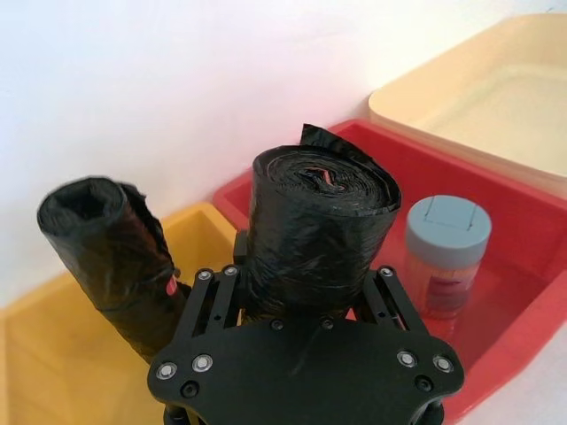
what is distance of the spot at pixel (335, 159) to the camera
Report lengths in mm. About 142 millimetres
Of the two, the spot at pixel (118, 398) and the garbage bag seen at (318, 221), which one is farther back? The spot at pixel (118, 398)
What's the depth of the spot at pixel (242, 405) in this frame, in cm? About 9.6 centimetres
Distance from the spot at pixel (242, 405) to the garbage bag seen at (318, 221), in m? About 0.058 metres
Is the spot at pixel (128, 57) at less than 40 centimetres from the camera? Yes
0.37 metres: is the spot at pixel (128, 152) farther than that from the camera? No
